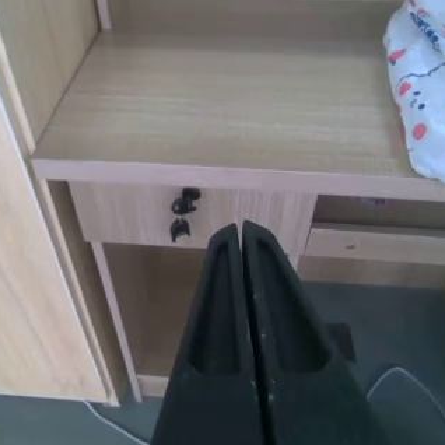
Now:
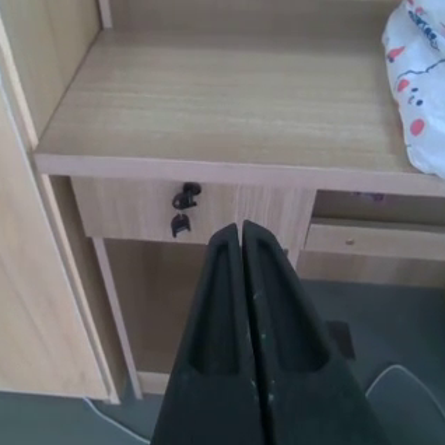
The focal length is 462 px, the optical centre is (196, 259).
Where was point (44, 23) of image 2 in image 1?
[41, 25]
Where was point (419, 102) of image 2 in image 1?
[421, 106]
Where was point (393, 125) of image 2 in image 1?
[395, 128]
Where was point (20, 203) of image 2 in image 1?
[17, 208]
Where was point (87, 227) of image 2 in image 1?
[85, 232]
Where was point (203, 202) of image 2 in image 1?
[202, 206]
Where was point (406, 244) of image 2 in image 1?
[408, 248]
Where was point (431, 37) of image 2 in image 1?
[433, 39]
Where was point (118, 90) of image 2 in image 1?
[116, 93]
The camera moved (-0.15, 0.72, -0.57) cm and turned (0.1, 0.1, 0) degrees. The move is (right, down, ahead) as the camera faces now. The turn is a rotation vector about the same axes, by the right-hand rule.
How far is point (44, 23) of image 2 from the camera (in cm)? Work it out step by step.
In image 1: (41, 25)
Lens distortion: small
With the camera's turn undone = (41, 25) rotated by (-0.1, -0.1, 0) degrees = (40, 26)
Disparity in x = 40 - 44 = -4 px, too small to triangulate
Depth by eye ~ 48.0 cm
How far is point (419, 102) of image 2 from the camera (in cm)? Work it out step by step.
In image 1: (421, 106)
Lens distortion: small
With the camera's turn undone = (421, 106) rotated by (-0.1, -0.1, 0) degrees = (420, 107)
Disparity in y = 107 - 102 = 5 px, too small to triangulate
Depth by eye ~ 47.4 cm
